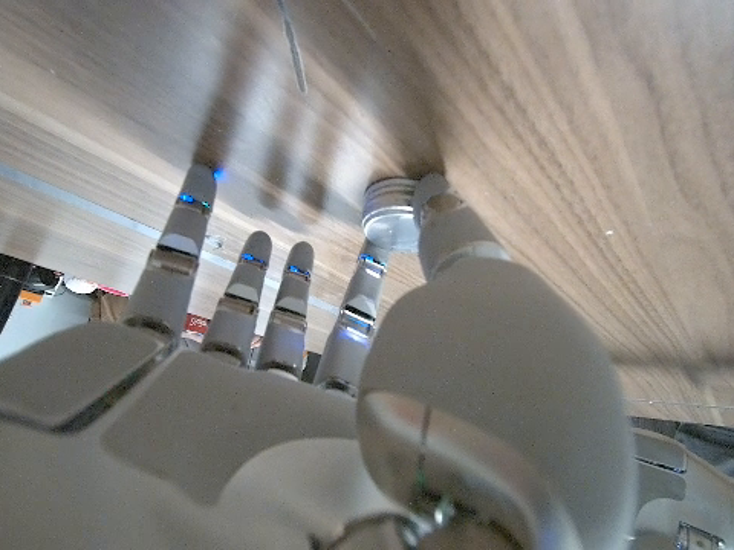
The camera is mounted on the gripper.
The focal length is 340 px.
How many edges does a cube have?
A cube has 12 edges.

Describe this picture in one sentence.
A pale robotic hand with small blue lights on its fingers holds a round silver cap against a wood-grain surface.

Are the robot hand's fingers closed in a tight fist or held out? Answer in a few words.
Held out, not in a fist

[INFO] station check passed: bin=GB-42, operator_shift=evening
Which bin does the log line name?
The log line names bin GB-42.

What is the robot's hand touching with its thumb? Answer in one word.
Cap

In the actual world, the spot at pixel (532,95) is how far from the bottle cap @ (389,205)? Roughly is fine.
Around 5 cm.

